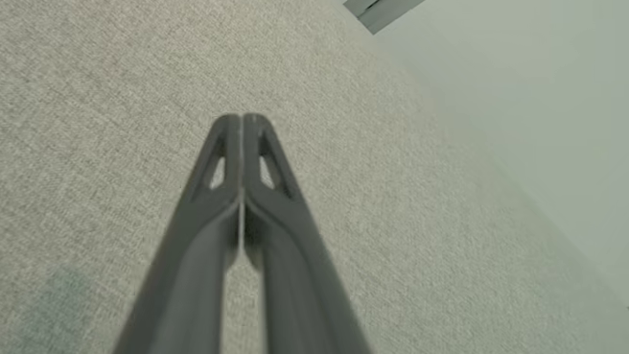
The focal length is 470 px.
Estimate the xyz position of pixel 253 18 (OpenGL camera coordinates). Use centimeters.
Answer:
(-3.5, 9.7, -27.5)

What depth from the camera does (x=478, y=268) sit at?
35.4cm

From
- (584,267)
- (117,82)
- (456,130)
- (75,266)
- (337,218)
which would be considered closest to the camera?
(75,266)

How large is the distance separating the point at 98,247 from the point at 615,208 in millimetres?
1049

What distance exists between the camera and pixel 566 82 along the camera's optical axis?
0.792 metres

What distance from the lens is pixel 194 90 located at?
0.211m

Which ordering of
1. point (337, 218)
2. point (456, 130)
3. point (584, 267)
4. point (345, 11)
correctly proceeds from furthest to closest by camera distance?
point (584, 267)
point (456, 130)
point (345, 11)
point (337, 218)

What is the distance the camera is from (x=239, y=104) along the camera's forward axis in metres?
0.231

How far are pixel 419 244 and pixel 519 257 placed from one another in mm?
156

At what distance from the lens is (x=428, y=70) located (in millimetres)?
795

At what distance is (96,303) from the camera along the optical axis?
0.148 metres

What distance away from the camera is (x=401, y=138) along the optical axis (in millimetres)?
353

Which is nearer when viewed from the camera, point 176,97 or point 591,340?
point 176,97

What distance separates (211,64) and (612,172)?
0.901 m

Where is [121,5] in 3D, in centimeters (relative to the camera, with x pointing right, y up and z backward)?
(-8.7, 7.8, -19.6)

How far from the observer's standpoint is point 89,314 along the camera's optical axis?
0.145 metres

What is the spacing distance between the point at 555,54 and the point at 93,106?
75.7 cm

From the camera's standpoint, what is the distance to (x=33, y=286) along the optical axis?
135 millimetres

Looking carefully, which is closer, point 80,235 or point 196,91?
point 80,235

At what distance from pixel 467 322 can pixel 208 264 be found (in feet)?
0.890

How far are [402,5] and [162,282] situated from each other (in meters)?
0.726

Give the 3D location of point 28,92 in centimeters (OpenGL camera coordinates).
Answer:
(-10.0, 2.9, -15.0)

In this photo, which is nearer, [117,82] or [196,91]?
[117,82]
